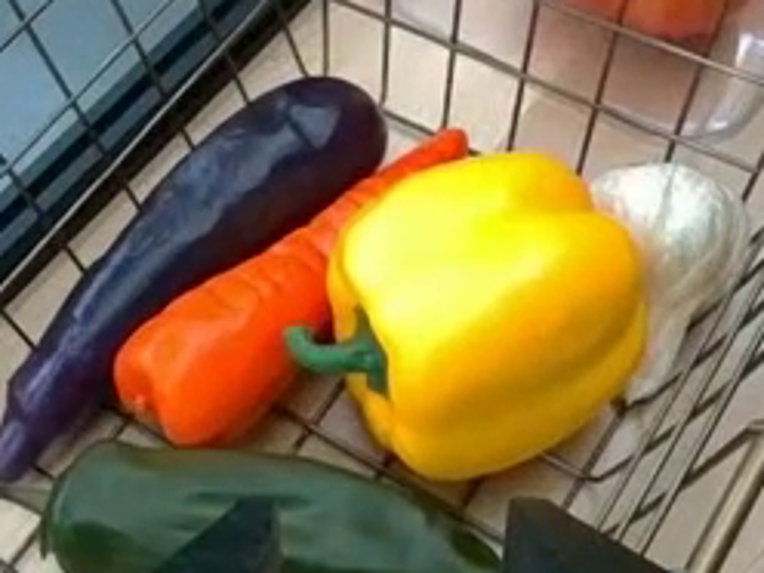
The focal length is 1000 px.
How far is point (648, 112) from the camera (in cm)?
34.7
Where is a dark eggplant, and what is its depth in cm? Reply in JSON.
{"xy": [192, 241], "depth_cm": 29.5}
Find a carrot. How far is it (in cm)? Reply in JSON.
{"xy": [251, 321], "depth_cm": 27.8}
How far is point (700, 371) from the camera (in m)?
0.295
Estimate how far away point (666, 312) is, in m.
0.275
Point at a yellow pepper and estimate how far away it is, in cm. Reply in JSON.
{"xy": [497, 303], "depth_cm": 23.6}
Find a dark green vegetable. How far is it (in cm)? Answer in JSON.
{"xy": [352, 559], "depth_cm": 25.5}
